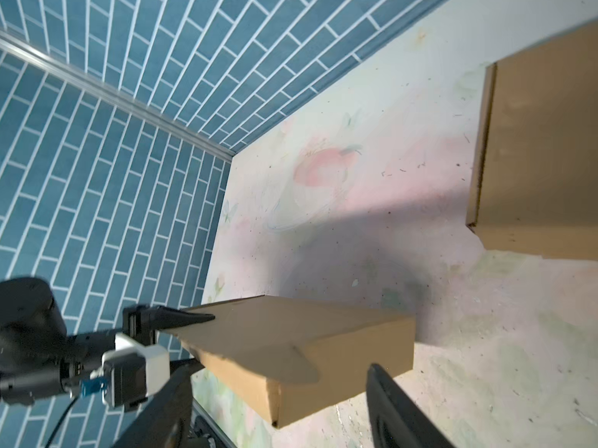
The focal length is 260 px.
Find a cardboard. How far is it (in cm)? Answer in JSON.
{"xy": [553, 185], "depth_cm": 20.3}
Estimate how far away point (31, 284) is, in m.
0.249
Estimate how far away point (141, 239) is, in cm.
79.2
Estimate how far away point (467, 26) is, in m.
0.356
